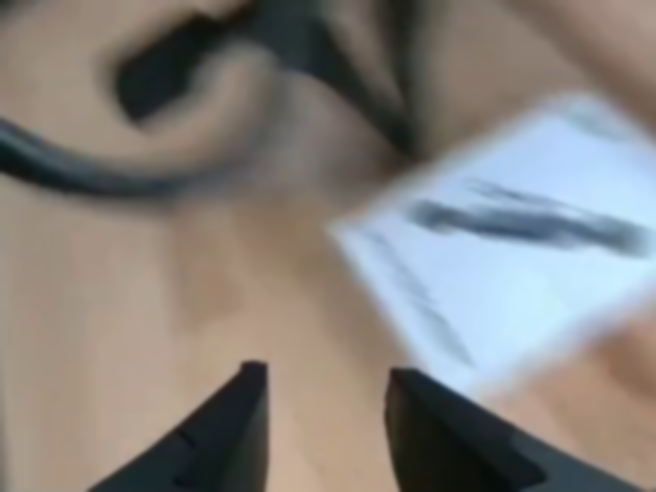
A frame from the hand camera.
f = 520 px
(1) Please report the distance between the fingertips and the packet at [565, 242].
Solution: Around 0.140 metres.
